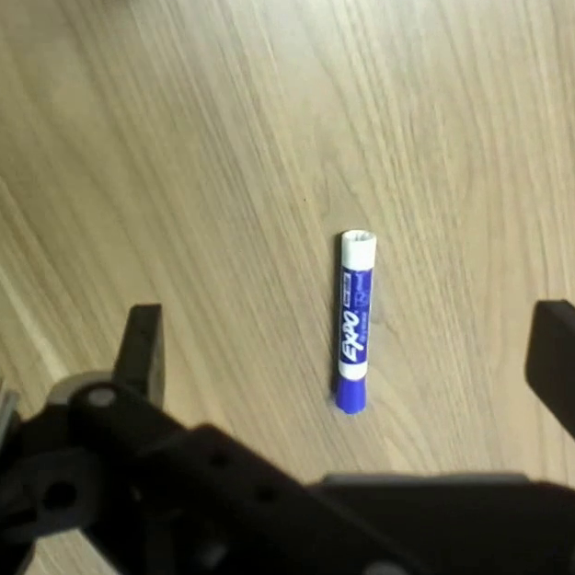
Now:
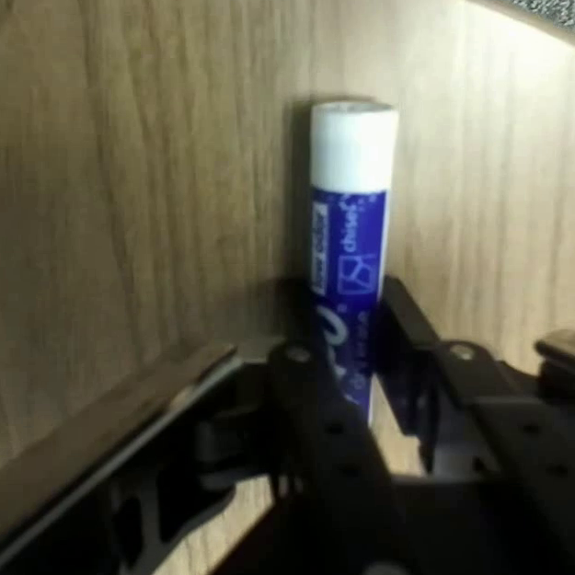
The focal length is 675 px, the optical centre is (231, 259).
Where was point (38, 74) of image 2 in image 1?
out of view
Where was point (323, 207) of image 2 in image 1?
moved
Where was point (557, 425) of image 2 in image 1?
on the gripper
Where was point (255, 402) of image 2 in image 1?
on the gripper
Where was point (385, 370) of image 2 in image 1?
on the gripper
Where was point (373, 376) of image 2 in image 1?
on the gripper
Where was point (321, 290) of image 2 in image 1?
on the gripper
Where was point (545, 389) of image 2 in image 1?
on the gripper
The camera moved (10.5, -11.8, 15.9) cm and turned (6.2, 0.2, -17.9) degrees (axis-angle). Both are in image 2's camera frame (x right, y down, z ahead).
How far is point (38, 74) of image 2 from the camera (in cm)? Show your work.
Same point in image 1: out of view, so can't triangulate
Depth by eye ~ 15.2 cm
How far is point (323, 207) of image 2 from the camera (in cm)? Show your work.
Same point in image 1: it moved, so can't triangulate
Depth by eye ~ 15.0 cm
